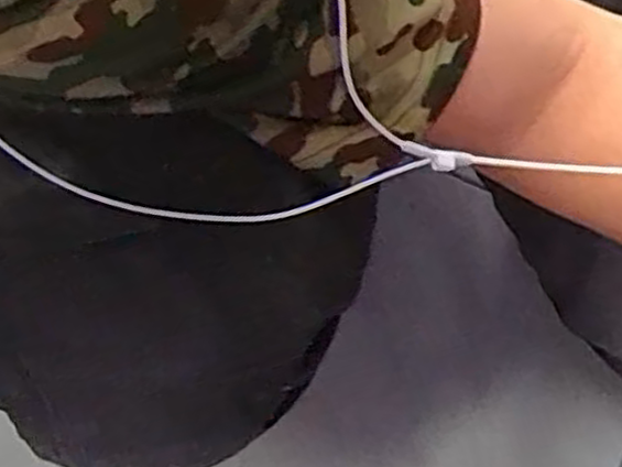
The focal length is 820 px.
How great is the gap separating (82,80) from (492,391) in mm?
453

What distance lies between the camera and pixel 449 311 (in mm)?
644

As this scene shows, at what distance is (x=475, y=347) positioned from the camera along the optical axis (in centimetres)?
63.4

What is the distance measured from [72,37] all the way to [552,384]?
49.6 centimetres

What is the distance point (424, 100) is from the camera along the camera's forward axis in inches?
11.61

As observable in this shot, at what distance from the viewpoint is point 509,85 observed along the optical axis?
0.322 m

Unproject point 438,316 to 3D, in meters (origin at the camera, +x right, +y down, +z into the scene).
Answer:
(0.097, 0.064, 0.640)

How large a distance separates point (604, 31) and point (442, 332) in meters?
0.328

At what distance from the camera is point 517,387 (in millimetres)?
625

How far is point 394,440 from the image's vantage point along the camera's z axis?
23.37 inches

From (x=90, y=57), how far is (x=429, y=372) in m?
0.438

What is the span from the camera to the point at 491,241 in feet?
2.211

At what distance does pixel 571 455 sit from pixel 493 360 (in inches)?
3.30

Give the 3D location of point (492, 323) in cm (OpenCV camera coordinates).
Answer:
(13.8, 6.9, 64.4)

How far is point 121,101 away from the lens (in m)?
0.262

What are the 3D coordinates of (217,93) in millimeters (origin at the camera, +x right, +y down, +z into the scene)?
(-31, -47, 271)

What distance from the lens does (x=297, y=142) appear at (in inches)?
11.29
